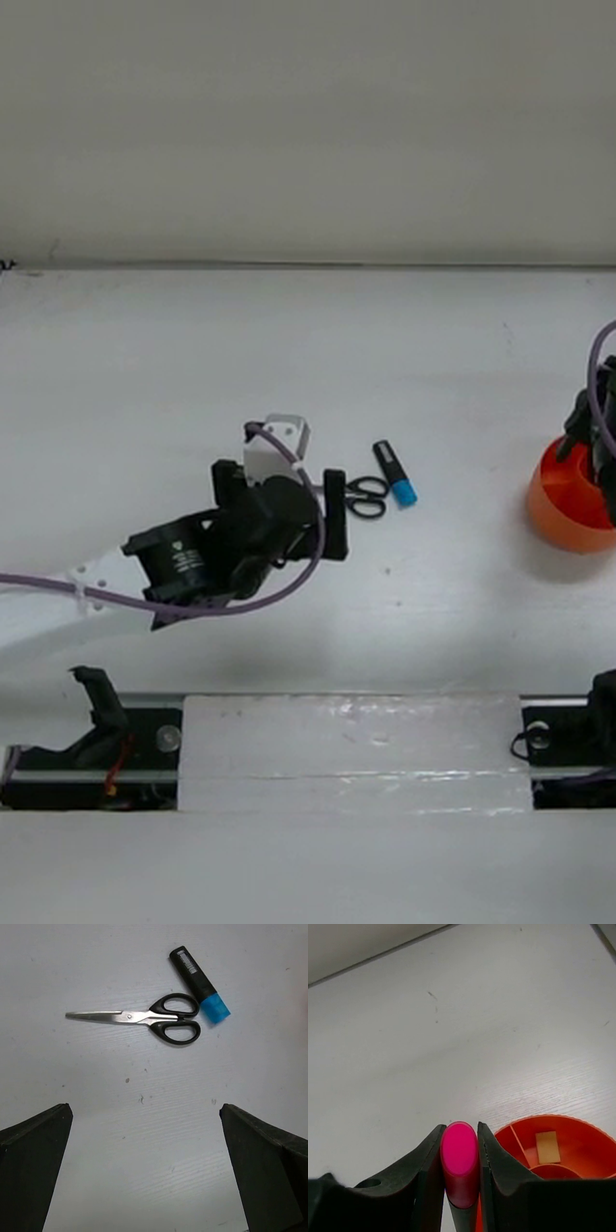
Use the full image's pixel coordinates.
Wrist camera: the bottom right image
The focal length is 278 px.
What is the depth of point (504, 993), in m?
0.403
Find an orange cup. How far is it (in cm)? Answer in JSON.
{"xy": [584, 1148], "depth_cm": 28.9}
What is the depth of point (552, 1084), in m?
0.347
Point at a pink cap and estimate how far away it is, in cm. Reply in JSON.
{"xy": [459, 1158], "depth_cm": 10.0}
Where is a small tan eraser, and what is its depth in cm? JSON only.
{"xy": [548, 1146], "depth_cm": 28.5}
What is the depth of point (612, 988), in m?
0.371
